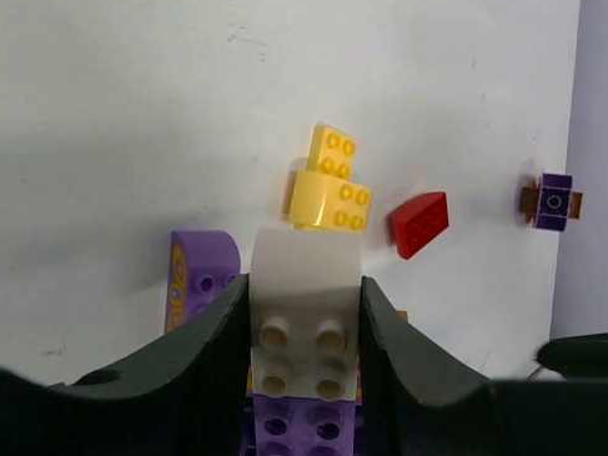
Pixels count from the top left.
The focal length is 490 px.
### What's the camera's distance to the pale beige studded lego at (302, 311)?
0.132 m

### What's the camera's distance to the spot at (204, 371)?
0.087 m

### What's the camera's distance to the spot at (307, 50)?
0.295 m

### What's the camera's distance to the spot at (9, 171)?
0.194 m

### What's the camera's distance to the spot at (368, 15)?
0.329 m

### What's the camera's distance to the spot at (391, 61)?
0.353 m

